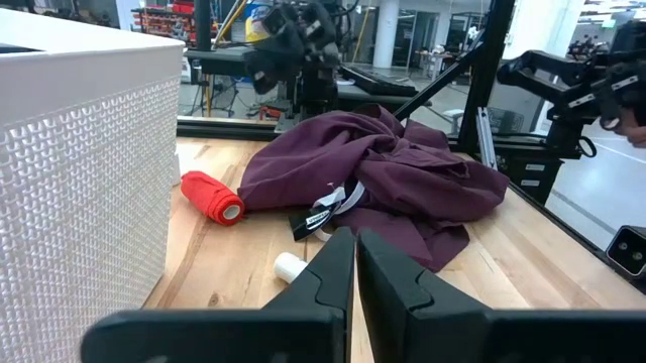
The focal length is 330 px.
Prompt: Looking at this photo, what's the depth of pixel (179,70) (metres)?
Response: 0.236 metres.

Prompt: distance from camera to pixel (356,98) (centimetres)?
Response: 107.8 centimetres.

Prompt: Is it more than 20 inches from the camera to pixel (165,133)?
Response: No.

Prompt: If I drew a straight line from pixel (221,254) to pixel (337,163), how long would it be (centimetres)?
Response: 19.6 centimetres.

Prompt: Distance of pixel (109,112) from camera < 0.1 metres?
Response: No.

